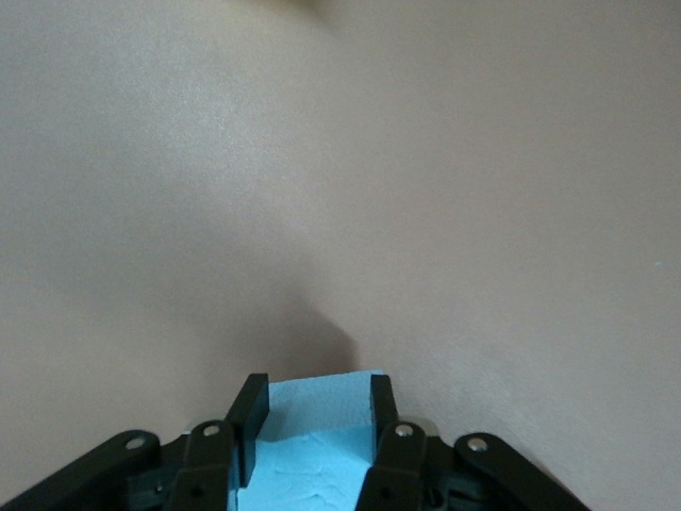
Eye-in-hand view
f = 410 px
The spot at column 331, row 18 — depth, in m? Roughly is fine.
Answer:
Depth: 0.21 meters.
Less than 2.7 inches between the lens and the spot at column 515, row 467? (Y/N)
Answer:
N.
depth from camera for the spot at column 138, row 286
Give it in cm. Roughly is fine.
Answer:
It's about 21 centimeters away.
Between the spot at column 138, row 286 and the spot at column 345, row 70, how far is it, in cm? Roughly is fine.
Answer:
They're about 15 centimeters apart.
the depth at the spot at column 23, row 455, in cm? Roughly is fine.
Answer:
21 centimeters or so.
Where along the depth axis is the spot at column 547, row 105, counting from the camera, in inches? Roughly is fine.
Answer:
It's roughly 9 inches from the lens.
